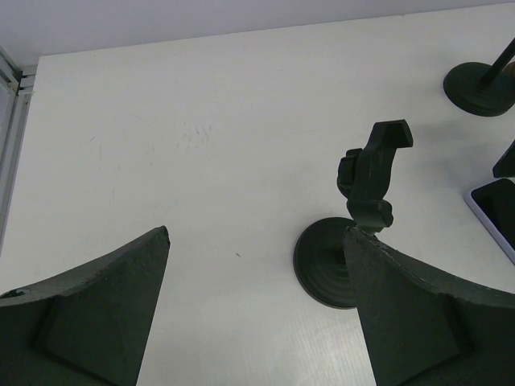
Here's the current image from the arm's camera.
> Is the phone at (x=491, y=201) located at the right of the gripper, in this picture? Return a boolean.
True
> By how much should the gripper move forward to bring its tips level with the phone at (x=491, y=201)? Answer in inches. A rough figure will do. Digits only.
7
